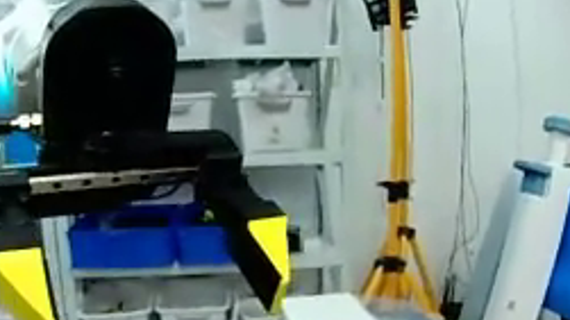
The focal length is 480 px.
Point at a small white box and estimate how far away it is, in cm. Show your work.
Position in the image: (275, 123)
Edges: (241, 124), (313, 120)
Size in the image = sqrt((313 - 241)**2 + (124 - 120)**2) = 72 px
True size ~ 28.4 cm
Distance = focal length * true size / size in the image = 480 * 28.4 / 72 = 189.3 cm
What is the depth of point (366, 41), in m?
2.241
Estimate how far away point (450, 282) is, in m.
2.529
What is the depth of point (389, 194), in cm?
174.8
